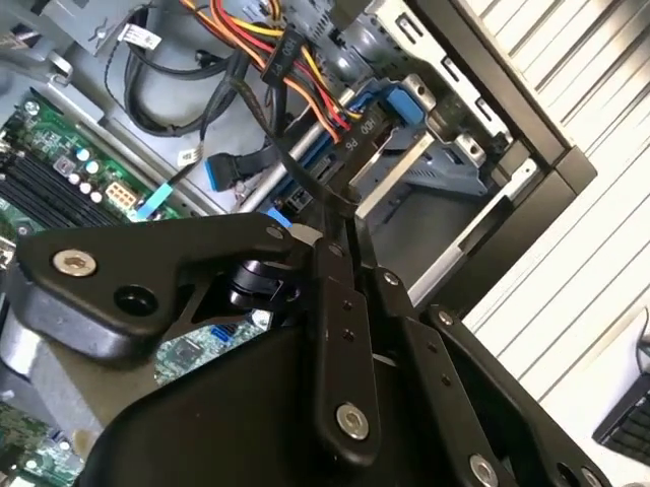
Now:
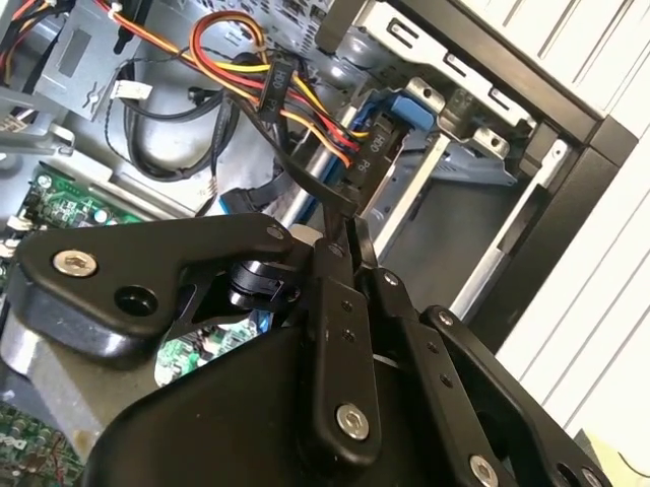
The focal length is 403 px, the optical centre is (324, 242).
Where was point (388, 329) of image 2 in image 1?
on the gripper
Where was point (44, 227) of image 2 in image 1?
[21, 154]
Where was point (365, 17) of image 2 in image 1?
[378, 6]
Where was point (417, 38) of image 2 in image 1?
[422, 36]
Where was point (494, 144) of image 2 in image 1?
[472, 152]
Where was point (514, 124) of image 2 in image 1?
[493, 135]
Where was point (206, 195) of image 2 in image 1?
[191, 159]
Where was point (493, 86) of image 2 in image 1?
[480, 96]
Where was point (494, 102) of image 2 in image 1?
[479, 111]
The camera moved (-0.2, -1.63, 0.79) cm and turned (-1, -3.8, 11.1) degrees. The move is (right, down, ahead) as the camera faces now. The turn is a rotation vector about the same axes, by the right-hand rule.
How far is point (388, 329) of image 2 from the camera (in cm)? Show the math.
Same point in image 1: it moves with the camera, so can't triangulate
Estimated depth ≈ 10.3 cm
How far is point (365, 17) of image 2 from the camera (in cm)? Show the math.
Same point in image 1: (378, 6)
Lens distortion: small
With the camera's turn undone = (378, 6) rotated by (1, 3.8, -11.1) degrees = (358, -14)
Parallax in y = -14 - 17 = -31 px
Pixels from centre = -14 - 242 = -256 px
Depth = (focal length × move down - pixels from centre × move ahead) / parallax = (403 × (-1.63) - (-256) × 0.79) / (-31) = (-656.89 - (-202.24)) / (-31) = -454.65 / (-31) = 14.7 cm
